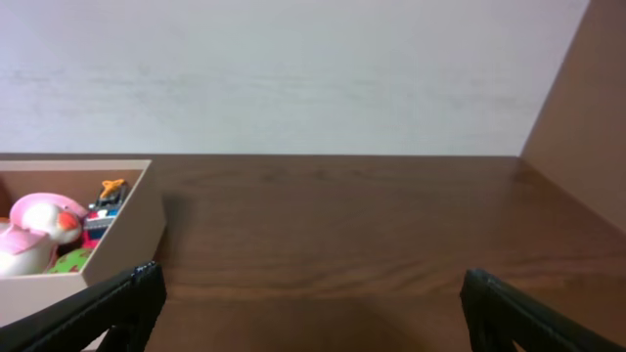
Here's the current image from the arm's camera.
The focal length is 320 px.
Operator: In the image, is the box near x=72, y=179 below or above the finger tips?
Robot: Above.
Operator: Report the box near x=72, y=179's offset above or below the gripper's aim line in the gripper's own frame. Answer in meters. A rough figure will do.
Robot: Down 0.10 meters.
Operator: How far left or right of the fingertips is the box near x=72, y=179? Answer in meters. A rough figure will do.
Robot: Left 0.30 meters.
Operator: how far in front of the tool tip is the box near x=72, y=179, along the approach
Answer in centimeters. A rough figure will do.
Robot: 28 centimeters.
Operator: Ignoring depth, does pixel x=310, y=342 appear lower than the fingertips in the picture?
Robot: Yes.
